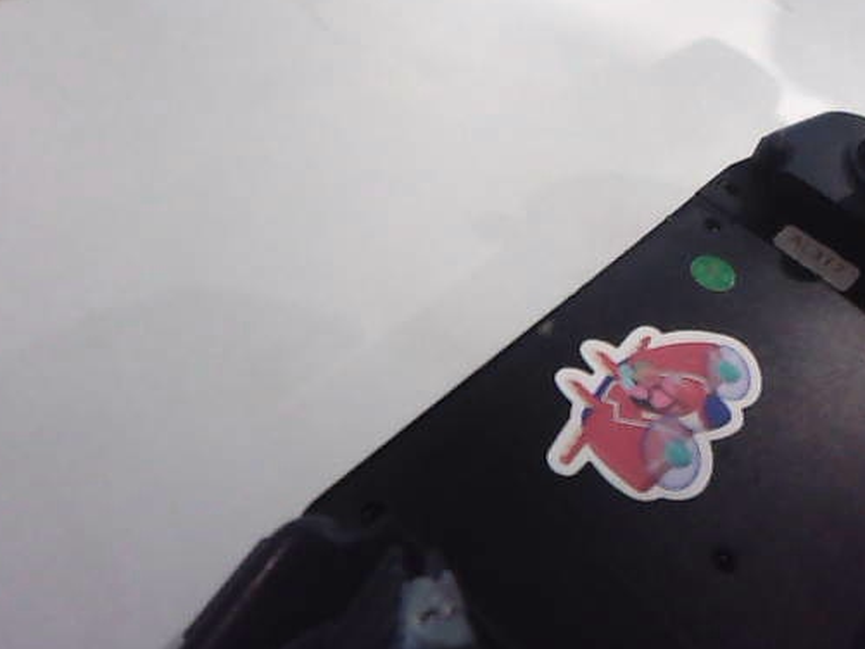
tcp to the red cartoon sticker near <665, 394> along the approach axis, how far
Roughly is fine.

2 inches

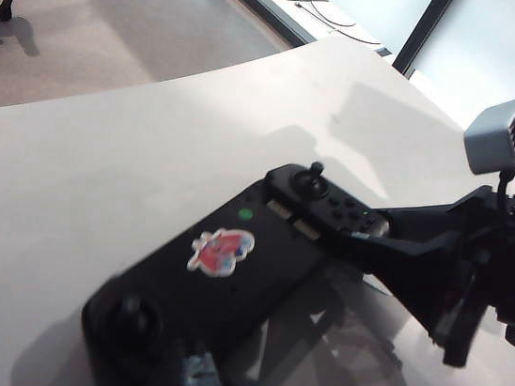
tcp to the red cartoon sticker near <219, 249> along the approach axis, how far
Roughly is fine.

7 inches

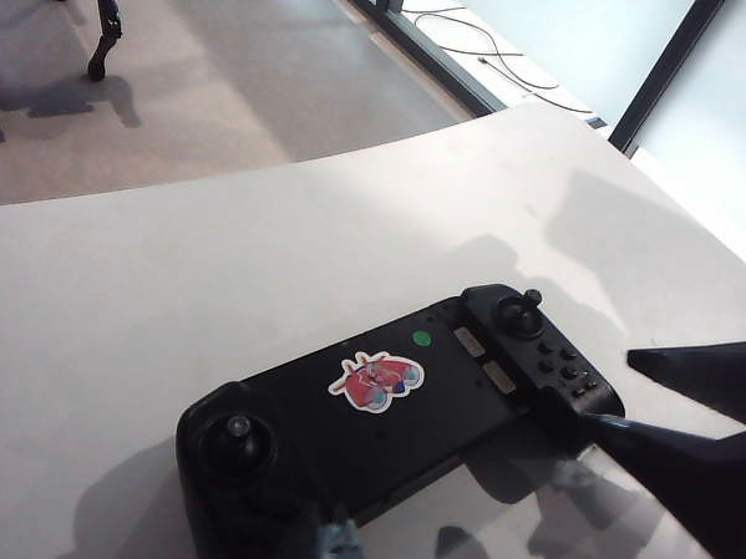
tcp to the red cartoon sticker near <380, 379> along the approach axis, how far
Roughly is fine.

7 inches

